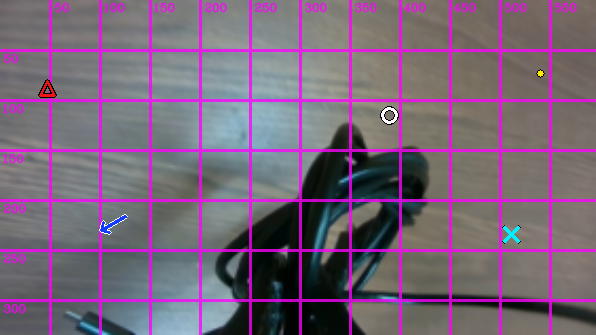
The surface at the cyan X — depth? 16.0 inches
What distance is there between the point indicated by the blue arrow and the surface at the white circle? 11.6 inches
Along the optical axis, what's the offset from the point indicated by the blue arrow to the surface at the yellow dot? 7.3 inches
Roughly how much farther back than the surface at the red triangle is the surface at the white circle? 4.2 inches
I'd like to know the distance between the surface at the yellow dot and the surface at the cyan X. 9.1 inches
